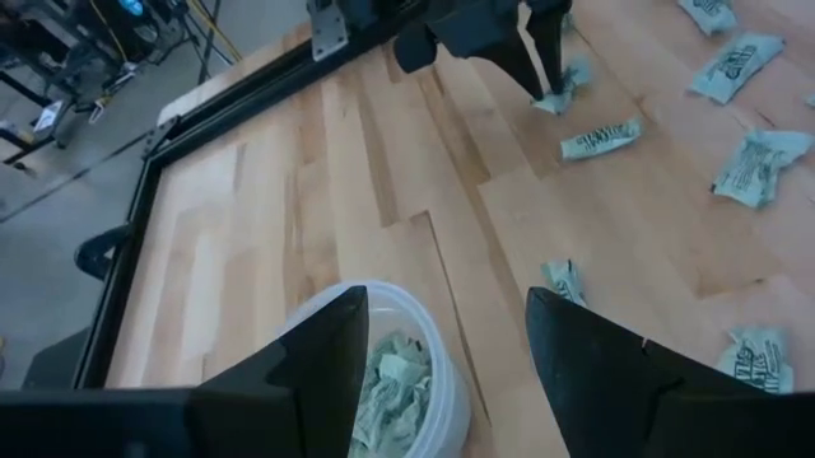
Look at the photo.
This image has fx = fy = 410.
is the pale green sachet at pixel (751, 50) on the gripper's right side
Yes.
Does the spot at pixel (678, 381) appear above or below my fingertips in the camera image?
Below.
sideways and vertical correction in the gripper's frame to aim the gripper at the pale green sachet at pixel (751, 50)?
Right: 22 centimetres; up: 8 centimetres.
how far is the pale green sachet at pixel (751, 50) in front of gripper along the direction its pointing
21 centimetres.
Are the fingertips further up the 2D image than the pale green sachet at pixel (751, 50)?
No.
